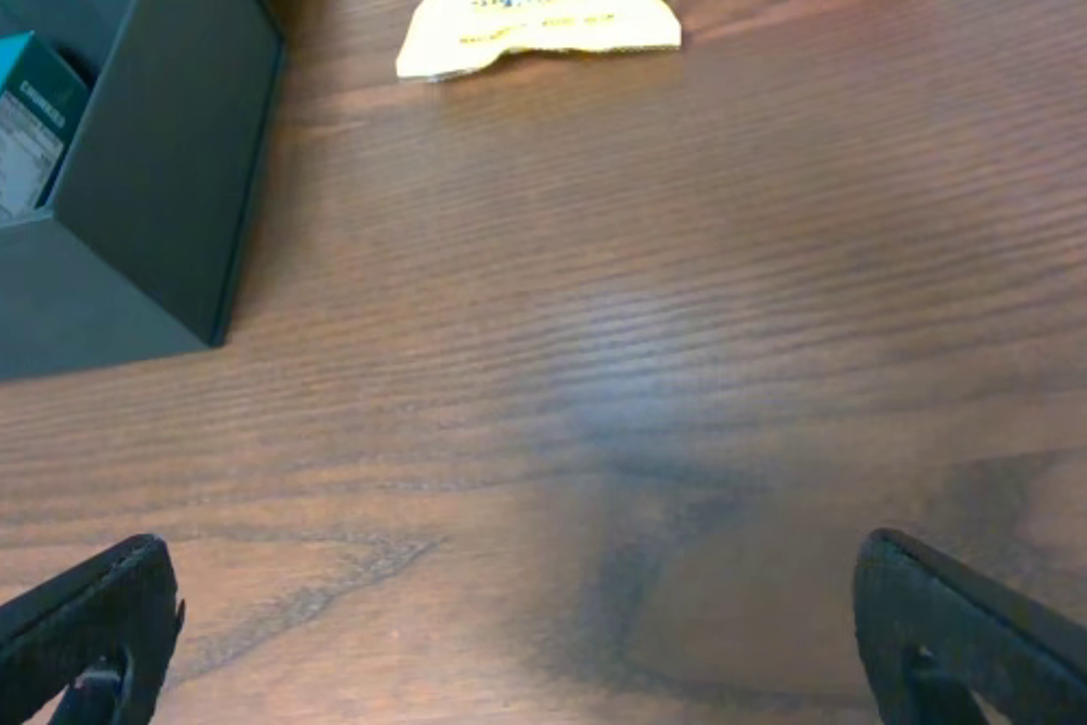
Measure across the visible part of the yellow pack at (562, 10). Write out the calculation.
Real size ≈ 10.1 cm
Edges: (417, 10), (669, 10)
Size in the image = 669 - 417 = 252 px
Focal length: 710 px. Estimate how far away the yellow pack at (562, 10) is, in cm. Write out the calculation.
Depth = focal length * real size / size in the image = 710 * 10.1 / 252 = 28.5 cm
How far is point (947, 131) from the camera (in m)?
0.23
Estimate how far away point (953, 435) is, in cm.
17.8
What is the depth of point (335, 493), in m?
0.21
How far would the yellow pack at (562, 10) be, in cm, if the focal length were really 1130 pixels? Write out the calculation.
Depth = focal length * real size / size in the image = 1130 * 10.1 / 252 = 45.3 cm
